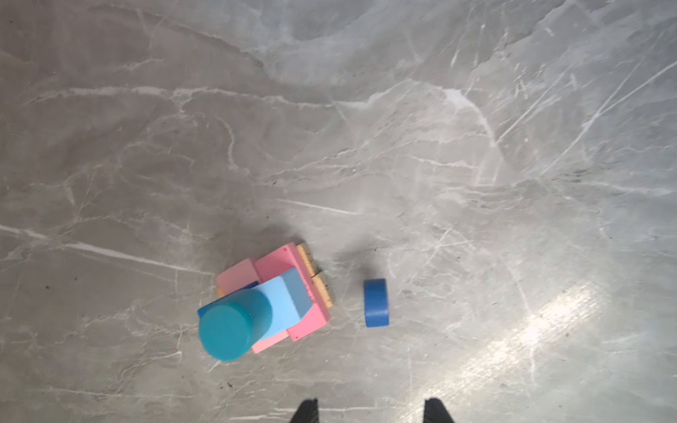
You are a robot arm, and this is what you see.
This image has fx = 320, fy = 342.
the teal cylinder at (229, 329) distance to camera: 0.171 metres.
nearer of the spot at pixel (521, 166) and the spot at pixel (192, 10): The spot at pixel (521, 166).
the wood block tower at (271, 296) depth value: 0.199 metres.
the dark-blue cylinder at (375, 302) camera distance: 0.224 metres.
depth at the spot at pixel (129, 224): 0.286 metres.
